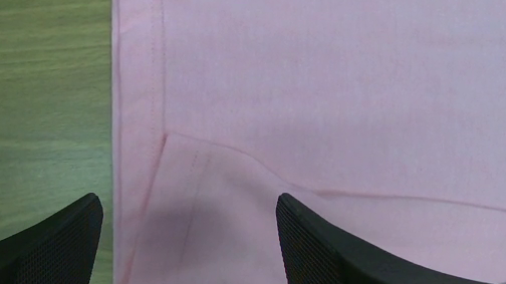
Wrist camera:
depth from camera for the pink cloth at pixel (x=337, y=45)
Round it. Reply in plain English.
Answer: The pink cloth at pixel (x=337, y=45) is at a depth of 0.21 m.
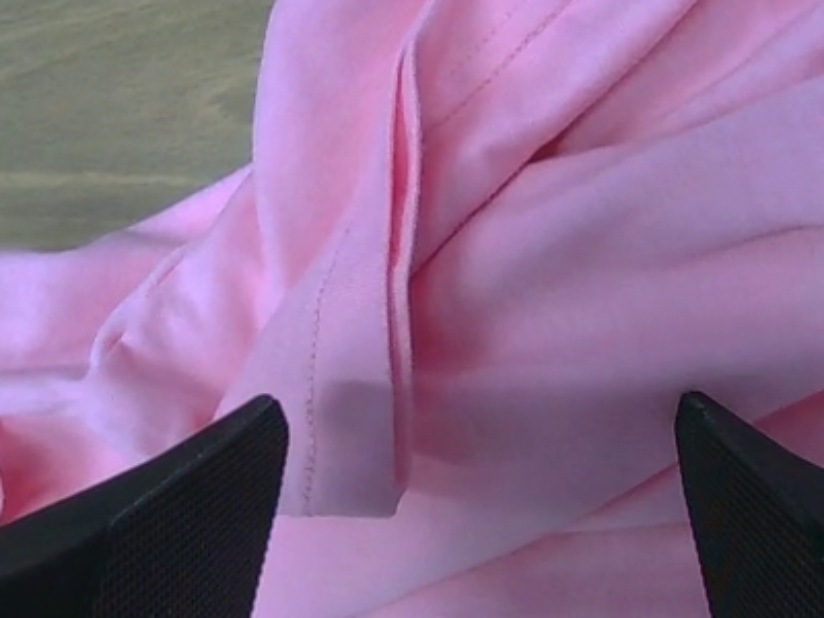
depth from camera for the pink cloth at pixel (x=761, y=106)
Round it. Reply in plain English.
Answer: The pink cloth is at a depth of 0.14 m.
